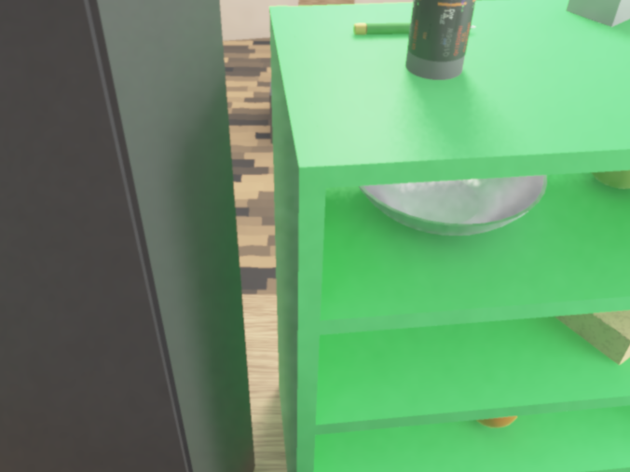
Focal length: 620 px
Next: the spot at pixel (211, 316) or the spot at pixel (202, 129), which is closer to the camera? The spot at pixel (202, 129) sits closer.
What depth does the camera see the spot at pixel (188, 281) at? It's roughly 18.5 in from the lens.
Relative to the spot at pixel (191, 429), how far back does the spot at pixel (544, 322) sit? Around 5.4 in, I think.
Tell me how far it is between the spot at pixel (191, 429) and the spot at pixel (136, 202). Around 10.2 in.
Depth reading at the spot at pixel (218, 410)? Estimated at 24.4 in.
